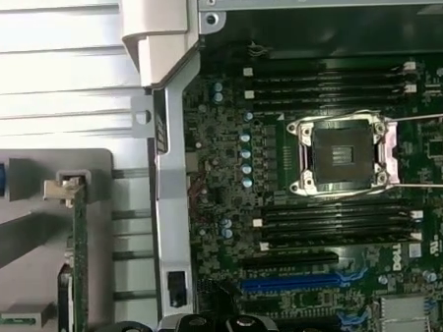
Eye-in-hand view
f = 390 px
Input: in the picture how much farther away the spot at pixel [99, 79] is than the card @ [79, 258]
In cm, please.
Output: 6.7cm.
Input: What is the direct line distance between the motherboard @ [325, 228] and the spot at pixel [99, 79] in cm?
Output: 25.6cm.
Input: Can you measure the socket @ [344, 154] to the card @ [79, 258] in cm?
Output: 25.2cm.
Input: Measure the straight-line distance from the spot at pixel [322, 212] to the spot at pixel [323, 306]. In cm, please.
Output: 9.0cm.
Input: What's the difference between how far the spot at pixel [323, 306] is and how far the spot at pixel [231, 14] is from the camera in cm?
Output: 15.5cm.
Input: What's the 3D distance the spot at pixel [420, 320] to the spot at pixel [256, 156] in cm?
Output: 22.1cm.
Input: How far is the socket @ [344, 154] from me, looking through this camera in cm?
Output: 36.9cm.
